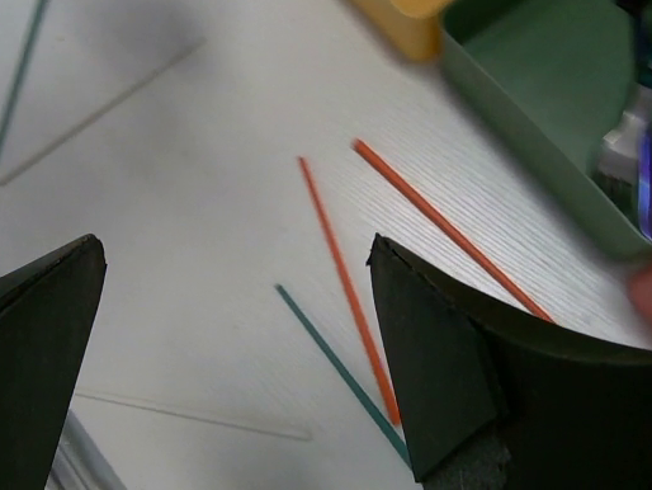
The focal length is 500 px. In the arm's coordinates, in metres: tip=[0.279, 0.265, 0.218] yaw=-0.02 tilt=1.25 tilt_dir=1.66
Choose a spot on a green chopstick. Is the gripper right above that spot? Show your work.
Green chopstick: pixel (382, 423)
Spot straight below the gripper: (342, 317)
Error right in the image: about 0.021 m
Error up in the image: about -0.065 m
Image right, in the arm's axes = (cos(yaw), sin(yaw)) = (cos(-0.02), sin(-0.02)) = (1.000, -0.020)
Image up, in the arm's axes = (-sin(yaw), cos(yaw)) = (0.020, 1.000)
Move = error right * image right + error up * image up = 0.021 * (1.000, -0.020) + (-0.065) * (0.020, 1.000) = (0.020, -0.065) m
Target = tip + move = (0.279, 0.265) + (0.020, -0.065) = (0.299, 0.200) m
Distance to move = sqrt(0.020^2 + (-0.065)^2) = 0.068 m
Lined up (within 0.02 m)? 0.068 >= 0.02, so no
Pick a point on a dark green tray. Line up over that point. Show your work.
Dark green tray: pixel (538, 55)
Spot straight below the gripper: (342, 317)
Error right in the image: about 0.144 m
Error up in the image: about 0.171 m
Image right, in the arm's axes = (cos(yaw), sin(yaw)) = (cos(-0.02), sin(-0.02)) = (1.000, -0.020)
Image up, in the arm's axes = (-sin(yaw), cos(yaw)) = (0.020, 1.000)
Move = error right * image right + error up * image up = 0.144 * (1.000, -0.020) + 0.171 * (0.020, 1.000) = (0.147, 0.168) m
Target = tip + move = (0.279, 0.265) + (0.147, 0.168) = (0.426, 0.433) m
Distance to move = sqrt(0.147^2 + 0.168^2) = 0.223 m
Lined up already (within 0.02 m)? 0.223 >= 0.02, so no
